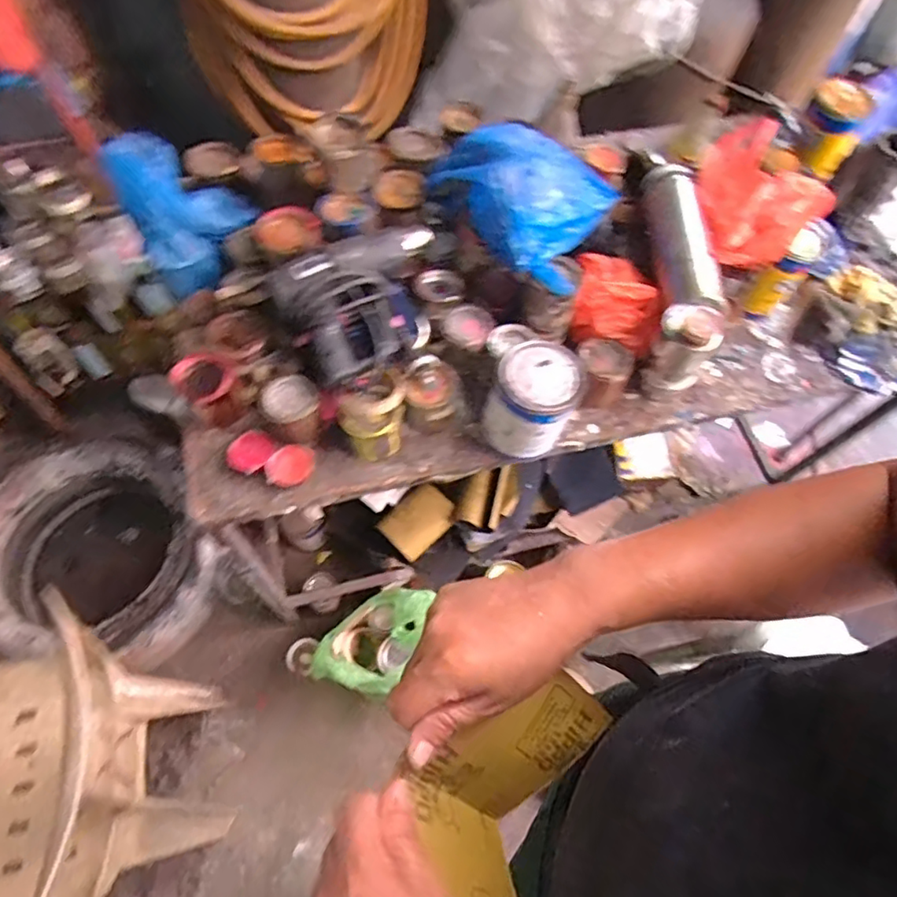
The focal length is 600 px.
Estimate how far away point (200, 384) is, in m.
0.74
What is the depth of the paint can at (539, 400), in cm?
76.5
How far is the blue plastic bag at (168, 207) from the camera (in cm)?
85.7
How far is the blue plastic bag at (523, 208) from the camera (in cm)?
80.3
